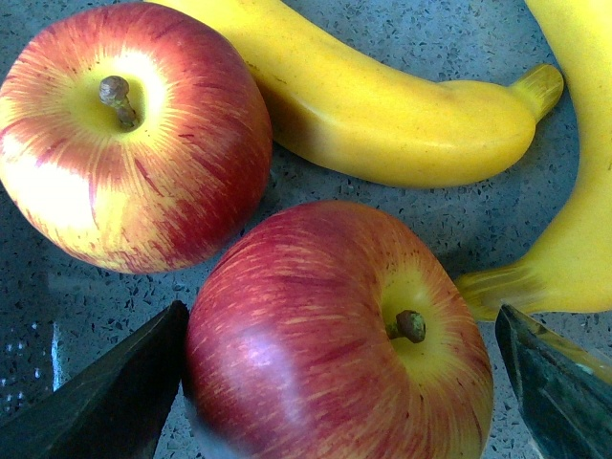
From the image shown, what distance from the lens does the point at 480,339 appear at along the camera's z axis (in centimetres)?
9.3

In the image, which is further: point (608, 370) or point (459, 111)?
point (459, 111)

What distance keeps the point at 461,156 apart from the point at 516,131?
2.4cm

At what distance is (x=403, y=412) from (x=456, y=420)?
0.048 feet

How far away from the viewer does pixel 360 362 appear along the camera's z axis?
0.07m

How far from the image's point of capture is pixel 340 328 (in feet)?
0.24

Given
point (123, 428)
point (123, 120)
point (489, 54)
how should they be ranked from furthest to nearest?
point (489, 54)
point (123, 120)
point (123, 428)

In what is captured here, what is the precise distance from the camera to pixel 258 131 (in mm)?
98

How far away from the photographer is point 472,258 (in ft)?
0.49

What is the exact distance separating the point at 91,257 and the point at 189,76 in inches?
2.01

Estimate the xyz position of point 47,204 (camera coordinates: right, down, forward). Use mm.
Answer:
(-57, -7, 83)

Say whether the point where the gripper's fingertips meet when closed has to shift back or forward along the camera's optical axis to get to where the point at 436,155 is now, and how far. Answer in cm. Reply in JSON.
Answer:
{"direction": "forward", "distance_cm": 2.5}

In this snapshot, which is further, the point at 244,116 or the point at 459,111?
the point at 459,111

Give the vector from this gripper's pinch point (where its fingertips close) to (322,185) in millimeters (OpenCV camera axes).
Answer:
(-2, -42, 52)

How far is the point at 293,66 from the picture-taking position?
0.12 metres

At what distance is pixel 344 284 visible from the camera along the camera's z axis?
7.7cm

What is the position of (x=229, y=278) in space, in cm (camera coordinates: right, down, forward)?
(-1.6, 0.9, 8.3)

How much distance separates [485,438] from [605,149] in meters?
0.11

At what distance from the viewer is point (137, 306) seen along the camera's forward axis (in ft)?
0.46

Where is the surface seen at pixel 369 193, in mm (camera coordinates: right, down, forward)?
(26, -17, 154)

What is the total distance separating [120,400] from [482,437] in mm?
73

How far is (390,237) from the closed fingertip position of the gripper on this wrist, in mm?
26

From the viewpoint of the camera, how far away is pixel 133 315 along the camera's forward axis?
0.14 meters

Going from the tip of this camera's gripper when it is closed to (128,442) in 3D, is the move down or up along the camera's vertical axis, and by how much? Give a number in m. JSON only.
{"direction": "down", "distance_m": 0.018}

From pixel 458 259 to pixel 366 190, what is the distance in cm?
4.5

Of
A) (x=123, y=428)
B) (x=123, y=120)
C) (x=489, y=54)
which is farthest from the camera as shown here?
(x=489, y=54)

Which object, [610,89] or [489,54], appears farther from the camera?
[489,54]
